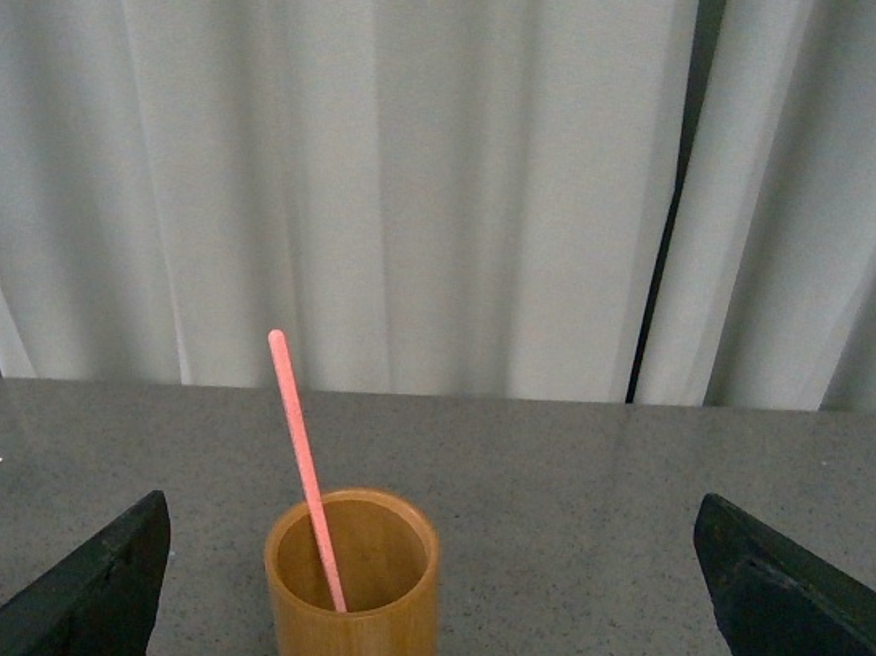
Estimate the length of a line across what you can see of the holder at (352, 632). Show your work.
Actual span ≈ 7.2 cm
Edges: (274, 616), (438, 616)
Span in pixels = 438 − 274 = 164 px
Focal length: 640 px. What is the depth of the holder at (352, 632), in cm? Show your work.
Depth = focal length × actual span ÷ span in pixels = 640 × 7.2 ÷ 164 = 28.1 cm
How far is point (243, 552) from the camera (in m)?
0.458
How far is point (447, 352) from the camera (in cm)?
63.1
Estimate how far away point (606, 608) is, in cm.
41.1
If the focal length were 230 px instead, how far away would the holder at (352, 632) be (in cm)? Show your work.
Depth = focal length × actual span ÷ span in pixels = 230 × 7.2 ÷ 164 = 10.1 cm
